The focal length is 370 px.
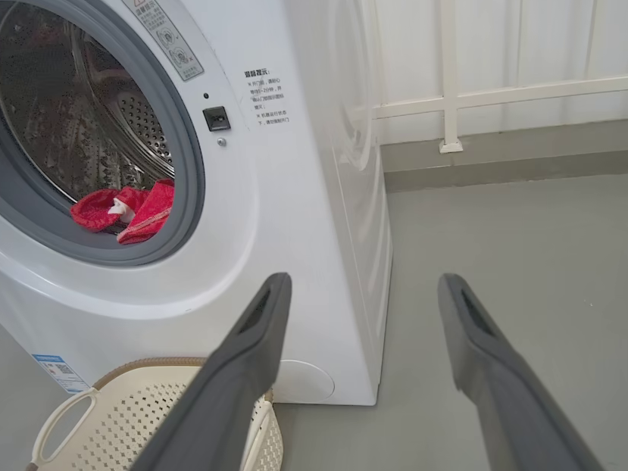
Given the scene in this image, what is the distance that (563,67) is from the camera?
1.086 m

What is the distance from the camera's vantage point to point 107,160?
78.7 centimetres

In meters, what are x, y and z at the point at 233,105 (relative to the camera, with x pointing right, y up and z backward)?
(-0.075, 0.121, -0.366)

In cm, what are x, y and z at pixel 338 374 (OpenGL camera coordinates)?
(3.5, -20.3, -52.8)

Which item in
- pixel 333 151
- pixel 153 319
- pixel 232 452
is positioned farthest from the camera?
pixel 153 319

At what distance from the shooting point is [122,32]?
356 millimetres

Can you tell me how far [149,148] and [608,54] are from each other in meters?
1.295

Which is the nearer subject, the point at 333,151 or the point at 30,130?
the point at 333,151

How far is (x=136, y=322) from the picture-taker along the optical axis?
1.822 ft

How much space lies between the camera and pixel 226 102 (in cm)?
36.7

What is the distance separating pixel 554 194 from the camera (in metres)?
0.986

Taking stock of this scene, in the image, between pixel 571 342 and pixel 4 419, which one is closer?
pixel 571 342

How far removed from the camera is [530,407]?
6.2cm

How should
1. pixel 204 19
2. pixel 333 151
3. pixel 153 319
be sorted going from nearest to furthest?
pixel 204 19 → pixel 333 151 → pixel 153 319

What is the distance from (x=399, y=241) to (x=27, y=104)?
0.801 m

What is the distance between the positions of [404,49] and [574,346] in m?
0.981

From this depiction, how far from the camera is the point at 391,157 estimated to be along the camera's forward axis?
50.51 inches

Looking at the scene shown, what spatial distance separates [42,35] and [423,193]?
3.232 ft

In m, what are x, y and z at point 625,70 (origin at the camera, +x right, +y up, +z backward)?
(0.944, 0.508, -1.040)

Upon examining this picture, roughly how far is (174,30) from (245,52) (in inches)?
2.94

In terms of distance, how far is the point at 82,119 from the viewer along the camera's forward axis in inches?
30.75

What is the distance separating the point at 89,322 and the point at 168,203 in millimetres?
236

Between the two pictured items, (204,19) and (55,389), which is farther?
(55,389)
